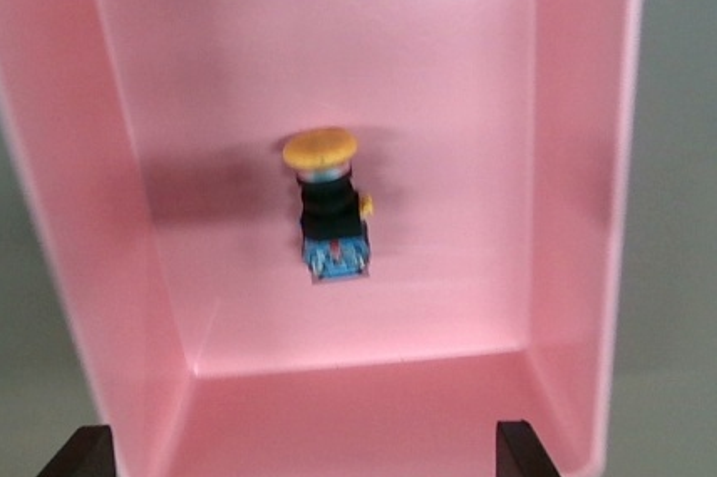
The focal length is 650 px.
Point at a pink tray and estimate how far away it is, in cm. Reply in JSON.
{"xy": [598, 129], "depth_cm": 26.5}
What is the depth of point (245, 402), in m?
0.399
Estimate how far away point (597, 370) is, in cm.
30.1
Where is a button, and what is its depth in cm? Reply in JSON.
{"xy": [330, 203], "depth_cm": 33.7}
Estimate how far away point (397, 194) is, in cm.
36.6
